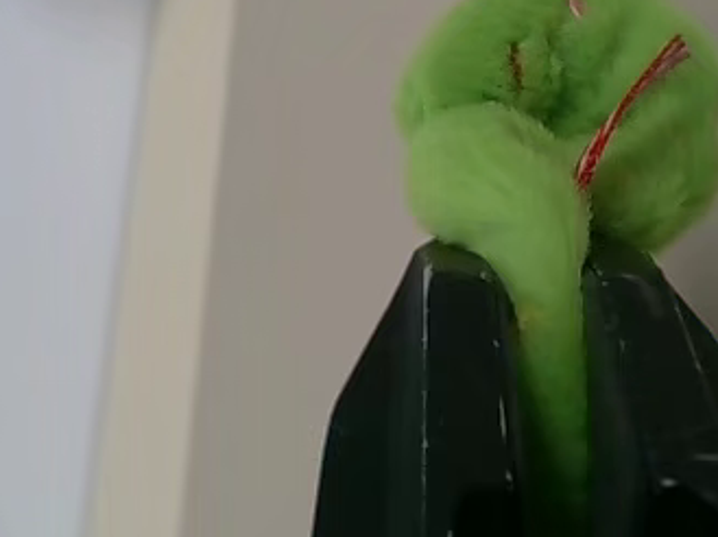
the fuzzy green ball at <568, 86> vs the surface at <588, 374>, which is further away The fuzzy green ball at <568, 86>.
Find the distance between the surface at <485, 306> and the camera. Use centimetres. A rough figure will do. About 7 cm.
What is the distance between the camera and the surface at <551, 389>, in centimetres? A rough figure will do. About 7 cm.
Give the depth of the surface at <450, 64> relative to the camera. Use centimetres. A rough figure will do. About 9 cm.
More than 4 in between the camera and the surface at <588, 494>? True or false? False.
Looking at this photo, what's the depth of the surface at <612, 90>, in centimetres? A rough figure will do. About 9 cm.
